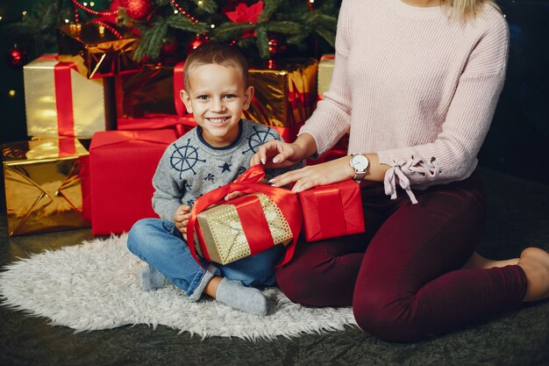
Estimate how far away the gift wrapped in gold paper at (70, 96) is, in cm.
252.0
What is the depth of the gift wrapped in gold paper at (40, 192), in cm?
236.5
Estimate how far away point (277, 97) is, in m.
2.43
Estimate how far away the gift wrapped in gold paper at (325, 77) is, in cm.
253.1
